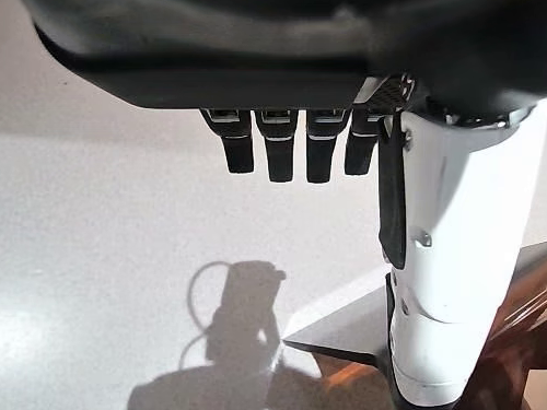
1. Depth to the point at column 350, row 194, please. No need to be exact. Answer in a sentence.
From where the picture was taken, the point at column 350, row 194 is about 75 centimeters away.
2. What's the distance from my viewpoint to the point at column 247, row 194? No need to be exact. Answer in a sentence.
The distance from the camera to the point at column 247, row 194 is 73 centimeters.
3. For this image, determine the depth of the point at column 281, row 215. No need to be exact. Answer in a sentence.
The range from the camera to the point at column 281, row 215 is 71 centimeters.
4. Checking: how far is the point at column 7, row 70 from my camera right now? No need to be exact. Answer in a sentence.
Along the camera's viewing axis, the point at column 7, row 70 is 82 centimeters out.
